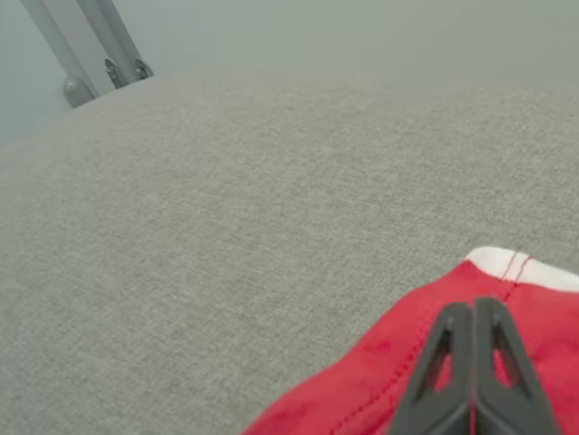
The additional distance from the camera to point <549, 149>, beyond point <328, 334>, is 4.9 cm.
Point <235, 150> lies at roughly 34.2 cm from the camera.
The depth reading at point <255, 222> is 26.7 cm.
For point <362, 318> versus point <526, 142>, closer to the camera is point <362, 318>.
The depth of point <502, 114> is 28.7 cm.
